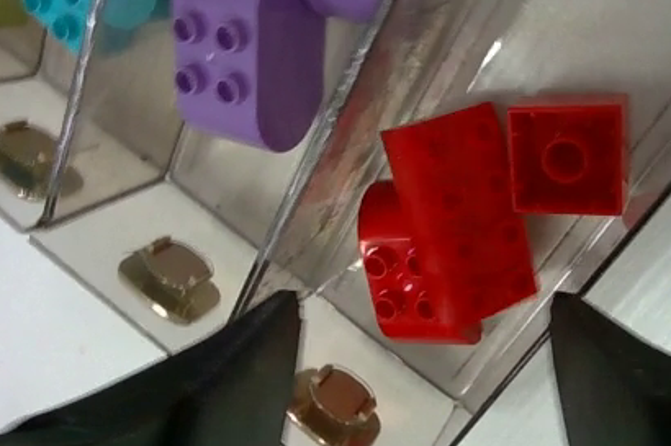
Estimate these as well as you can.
Q: If you pull the red lego at pixel (568, 149) toward the centre of the photo, on which side of it are you, right or left?
A: left
Q: To line the purple brick at pixel (249, 35) up vertically with the red lego at pixel (568, 149) in the picture, must the purple brick at pixel (249, 35) slide to the right?
A: yes
